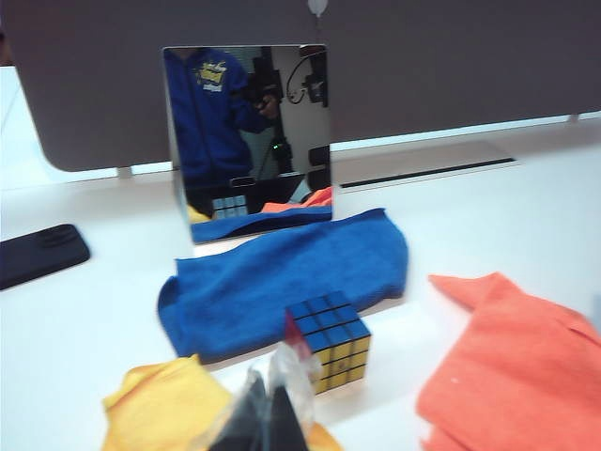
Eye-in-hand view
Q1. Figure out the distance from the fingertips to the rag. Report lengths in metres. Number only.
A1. 0.396

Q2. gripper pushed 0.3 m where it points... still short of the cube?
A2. no

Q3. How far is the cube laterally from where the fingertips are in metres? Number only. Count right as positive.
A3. 0.024

